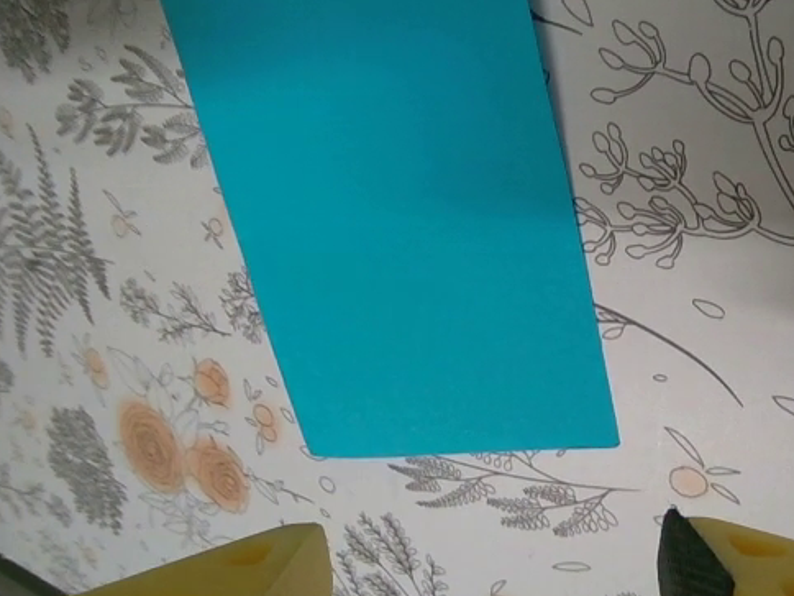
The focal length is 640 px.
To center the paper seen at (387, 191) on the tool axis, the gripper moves 3 cm left and 3 cm up.
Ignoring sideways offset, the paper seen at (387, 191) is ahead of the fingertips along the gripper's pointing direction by 9 cm.
